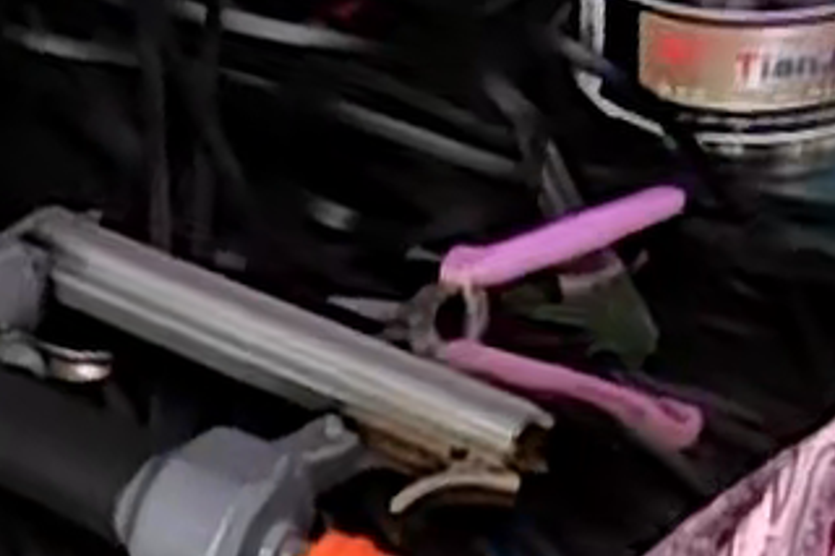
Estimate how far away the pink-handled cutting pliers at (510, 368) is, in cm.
64.4
